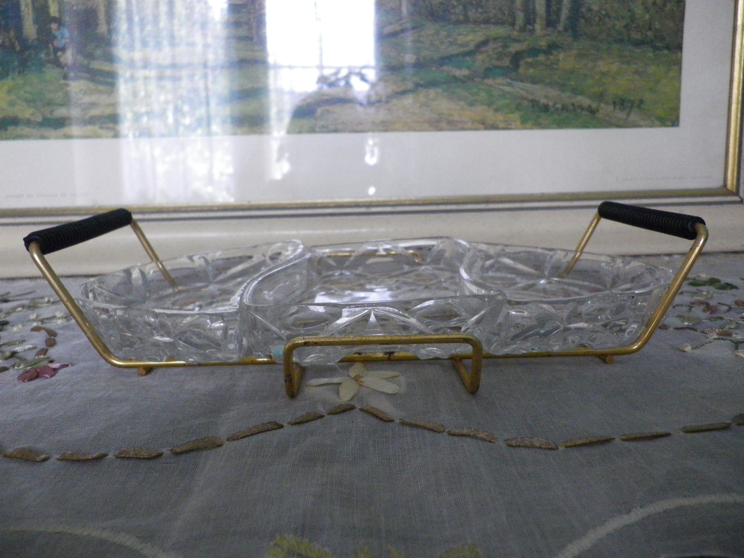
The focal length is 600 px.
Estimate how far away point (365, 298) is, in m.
0.340
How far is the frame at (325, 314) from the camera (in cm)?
37.8
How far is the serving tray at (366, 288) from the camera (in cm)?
37.8
